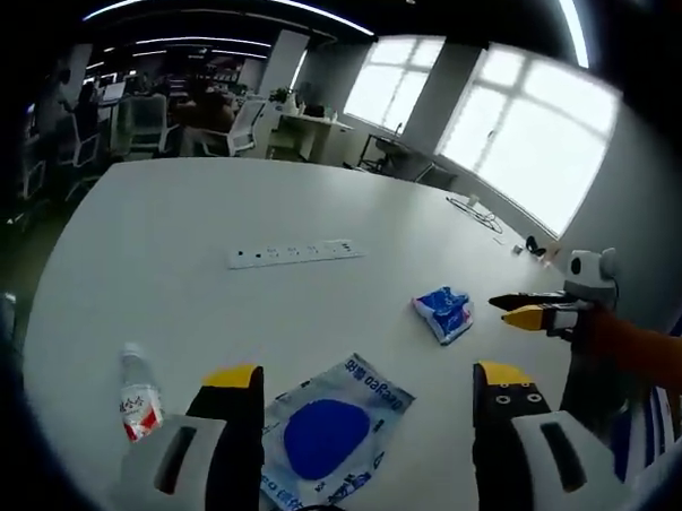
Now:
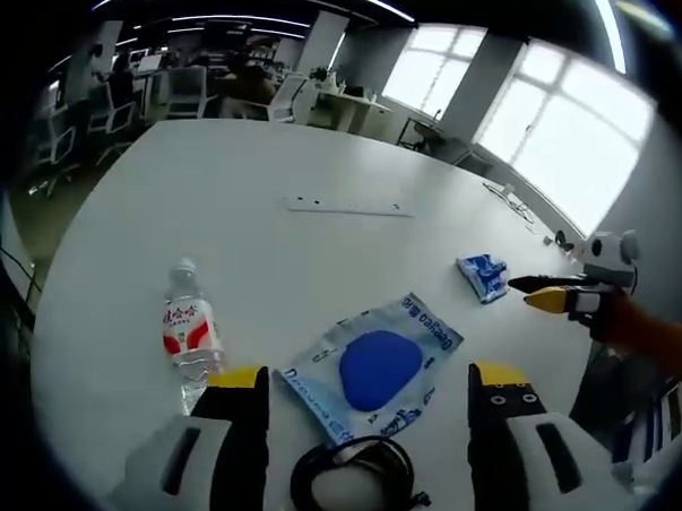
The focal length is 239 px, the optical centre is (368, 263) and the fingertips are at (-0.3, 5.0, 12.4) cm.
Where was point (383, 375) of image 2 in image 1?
[328, 445]
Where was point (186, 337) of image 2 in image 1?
[138, 426]
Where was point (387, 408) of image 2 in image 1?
[334, 475]
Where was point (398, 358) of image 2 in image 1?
[343, 426]
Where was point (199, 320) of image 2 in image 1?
[147, 410]
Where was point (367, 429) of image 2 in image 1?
[313, 497]
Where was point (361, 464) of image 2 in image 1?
out of view
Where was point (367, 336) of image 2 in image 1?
[309, 407]
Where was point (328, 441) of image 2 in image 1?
[278, 509]
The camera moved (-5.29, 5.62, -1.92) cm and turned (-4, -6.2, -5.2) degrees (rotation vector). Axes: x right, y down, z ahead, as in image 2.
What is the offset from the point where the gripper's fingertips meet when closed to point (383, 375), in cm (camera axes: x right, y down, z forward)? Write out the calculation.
Match in image 1: (328, 445)
Lens distortion: too large to triangulate
Depth ≈ 22.9 cm
Right of the camera ≈ 1.6 cm
Down from the camera ≈ 11.8 cm
Offset = (right, down, depth) - fingertips = (1.6, 11.8, 22.9) - (-0.3, 5.0, 12.4) = (1.9, 6.8, 10.5) cm
Would the fingertips close on that exact spot? no
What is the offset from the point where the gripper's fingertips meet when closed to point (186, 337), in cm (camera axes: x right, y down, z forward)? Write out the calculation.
Match in image 1: (138, 426)
Lens distortion: too large to triangulate
Depth ≈ 13.7 cm
Right of the camera ≈ -14.0 cm
Down from the camera ≈ 5.7 cm
Offset = (right, down, depth) - fingertips = (-14.0, 5.7, 13.7) - (-0.3, 5.0, 12.4) = (-13.7, 0.7, 1.3) cm
Would the fingertips close on that exact spot? no
